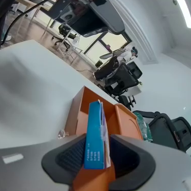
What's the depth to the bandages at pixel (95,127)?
10 centimeters
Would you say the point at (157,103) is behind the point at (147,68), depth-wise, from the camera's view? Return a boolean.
false
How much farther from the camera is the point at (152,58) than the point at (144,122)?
208 centimeters
